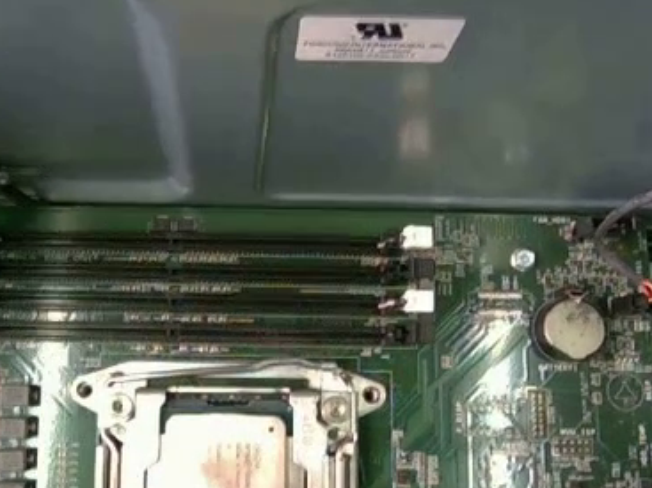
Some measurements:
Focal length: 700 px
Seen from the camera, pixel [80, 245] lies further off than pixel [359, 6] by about 103 mm.
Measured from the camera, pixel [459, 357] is 239 mm away.
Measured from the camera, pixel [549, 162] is 210 mm away.
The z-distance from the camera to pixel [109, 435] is 215 mm.
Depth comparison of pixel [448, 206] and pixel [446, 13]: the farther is pixel [448, 206].
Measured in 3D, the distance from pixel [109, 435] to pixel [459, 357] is 118 mm.
